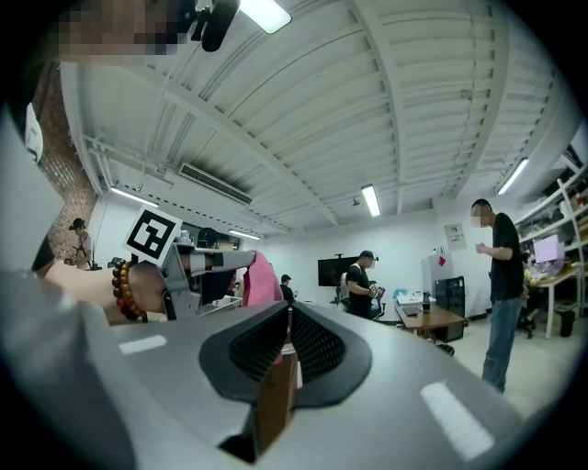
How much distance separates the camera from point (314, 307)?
9.5 centimetres

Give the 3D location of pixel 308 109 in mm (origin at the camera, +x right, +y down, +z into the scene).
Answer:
(162, -1370, 1299)

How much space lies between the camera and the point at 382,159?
184.6cm

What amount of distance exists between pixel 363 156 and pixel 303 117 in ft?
3.54

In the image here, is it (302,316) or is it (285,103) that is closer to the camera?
(302,316)

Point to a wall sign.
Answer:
(452, 235)

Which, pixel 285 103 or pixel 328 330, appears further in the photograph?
pixel 285 103

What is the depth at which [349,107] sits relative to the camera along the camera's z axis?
4.035 feet

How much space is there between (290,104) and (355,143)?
3.302 feet

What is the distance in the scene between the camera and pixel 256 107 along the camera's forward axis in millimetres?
1265

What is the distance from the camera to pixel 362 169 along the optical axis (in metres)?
2.09

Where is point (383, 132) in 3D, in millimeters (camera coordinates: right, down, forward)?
(1192, -1291, 1444)

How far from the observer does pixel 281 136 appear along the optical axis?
1632 mm

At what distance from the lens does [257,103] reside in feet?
3.98

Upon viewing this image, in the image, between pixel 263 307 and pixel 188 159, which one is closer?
pixel 263 307

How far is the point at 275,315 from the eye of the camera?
0.08 m

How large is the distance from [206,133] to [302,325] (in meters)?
2.30

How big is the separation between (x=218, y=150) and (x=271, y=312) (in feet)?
7.77
